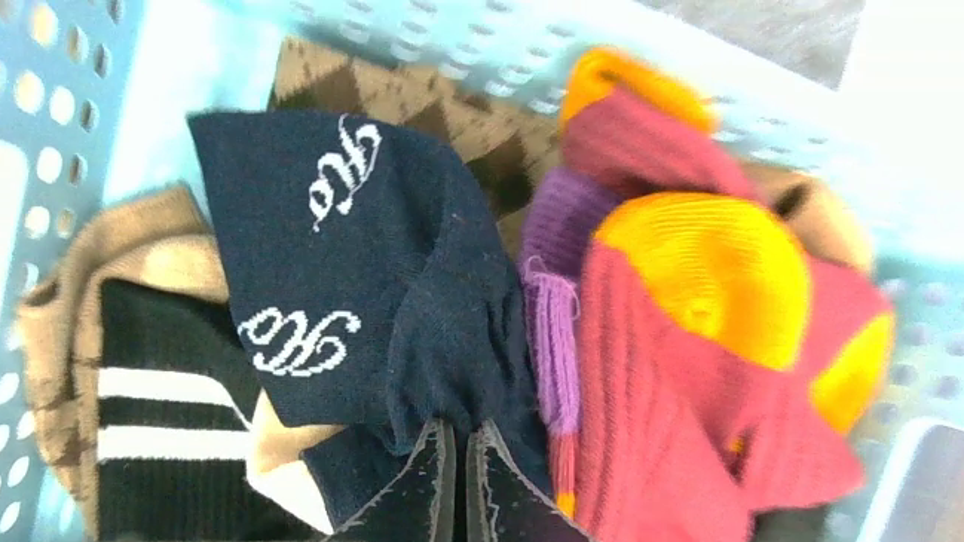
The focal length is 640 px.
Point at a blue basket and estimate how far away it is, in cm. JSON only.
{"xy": [8, 164], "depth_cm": 13.9}
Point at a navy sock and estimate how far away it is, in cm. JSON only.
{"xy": [351, 268], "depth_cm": 16.7}
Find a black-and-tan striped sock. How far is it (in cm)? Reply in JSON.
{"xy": [164, 431], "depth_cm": 19.5}
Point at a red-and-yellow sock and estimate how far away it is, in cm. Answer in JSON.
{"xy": [706, 342], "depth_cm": 19.0}
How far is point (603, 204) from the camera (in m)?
0.184
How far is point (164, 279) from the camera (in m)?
0.182
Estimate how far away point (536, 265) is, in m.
0.186
